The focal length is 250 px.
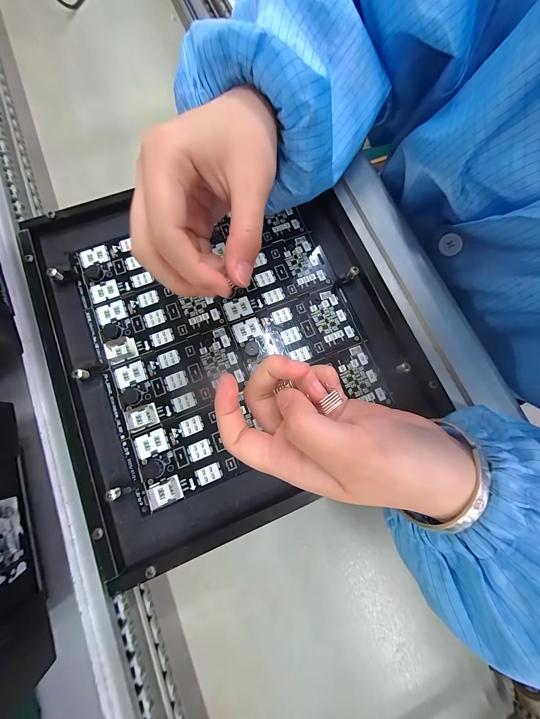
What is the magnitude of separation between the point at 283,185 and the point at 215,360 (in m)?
0.133

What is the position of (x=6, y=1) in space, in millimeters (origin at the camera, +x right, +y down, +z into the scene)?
(-444, -602, 417)

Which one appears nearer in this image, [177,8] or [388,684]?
[388,684]

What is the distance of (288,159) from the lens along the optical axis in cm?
15.0

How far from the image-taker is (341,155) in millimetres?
186

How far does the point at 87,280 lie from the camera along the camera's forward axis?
0.212m

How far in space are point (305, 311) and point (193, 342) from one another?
9.8 cm

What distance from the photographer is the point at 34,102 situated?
0.366 m

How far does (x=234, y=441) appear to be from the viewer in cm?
13.0

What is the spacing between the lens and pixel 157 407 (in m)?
0.192

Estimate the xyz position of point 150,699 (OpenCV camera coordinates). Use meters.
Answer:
(-0.077, 0.219, 0.160)

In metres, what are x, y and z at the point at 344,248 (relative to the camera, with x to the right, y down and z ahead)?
(0.068, -0.100, 0.225)

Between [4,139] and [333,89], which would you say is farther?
[4,139]

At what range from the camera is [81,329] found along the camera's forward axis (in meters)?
0.203

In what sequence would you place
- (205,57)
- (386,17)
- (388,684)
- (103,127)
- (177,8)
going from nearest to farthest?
1. (205,57)
2. (386,17)
3. (388,684)
4. (103,127)
5. (177,8)

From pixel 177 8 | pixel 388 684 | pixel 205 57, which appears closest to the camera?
pixel 205 57

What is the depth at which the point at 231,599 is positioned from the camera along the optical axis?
253mm

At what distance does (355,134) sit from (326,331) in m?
0.149

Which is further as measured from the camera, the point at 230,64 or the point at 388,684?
the point at 388,684

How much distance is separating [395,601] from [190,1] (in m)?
0.881

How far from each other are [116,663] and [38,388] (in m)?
0.190

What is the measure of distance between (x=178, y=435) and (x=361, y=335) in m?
0.167

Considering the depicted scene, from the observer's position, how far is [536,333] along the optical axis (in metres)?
0.191
